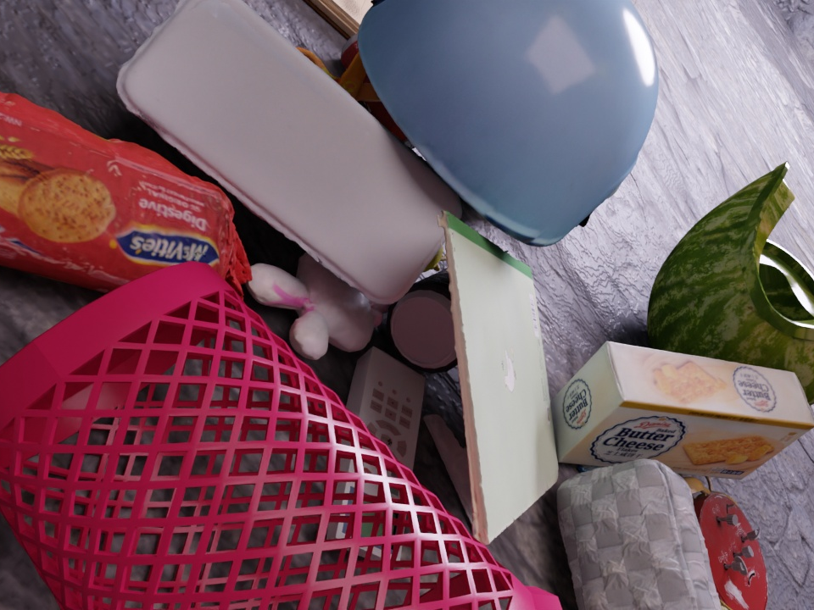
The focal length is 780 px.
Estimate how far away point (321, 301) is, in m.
0.505
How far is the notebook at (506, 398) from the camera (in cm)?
53.4
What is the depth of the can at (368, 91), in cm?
65.6
